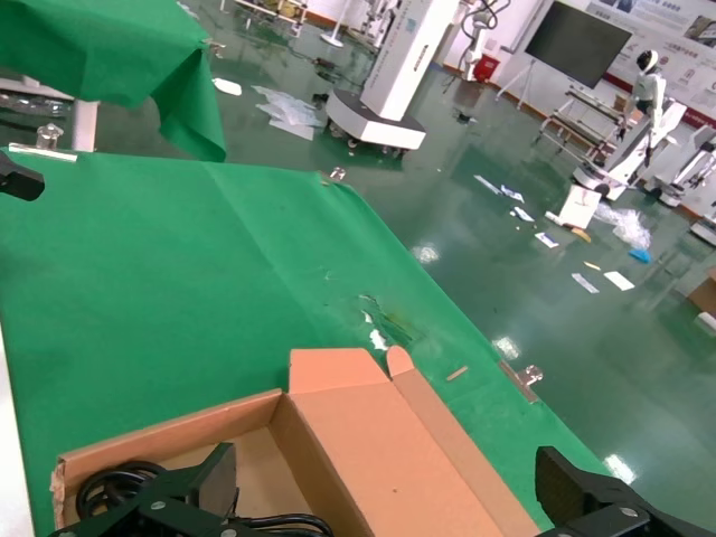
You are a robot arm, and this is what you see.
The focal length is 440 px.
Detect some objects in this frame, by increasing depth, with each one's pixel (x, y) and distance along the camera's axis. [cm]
open cardboard box: [357, 448]; 40.2 cm
green tablecloth: [135, 292]; 47.9 cm
green tablecloth: [125, 53]; 114.6 cm
white robot base: [345, 109]; 295.0 cm
white paper piece: [305, 132]; 305.5 cm
white paper piece: [226, 86]; 308.5 cm
clear plastic bag: [282, 106]; 321.6 cm
white paper piece: [621, 282]; 329.8 cm
white paper piece: [580, 207]; 358.1 cm
white humanoid robot: [662, 115]; 449.8 cm
clear plastic bag: [627, 224]; 451.5 cm
white robot base: [587, 175]; 486.8 cm
white humanoid robot: [677, 170]; 551.9 cm
black display screen: [571, 40]; 582.0 cm

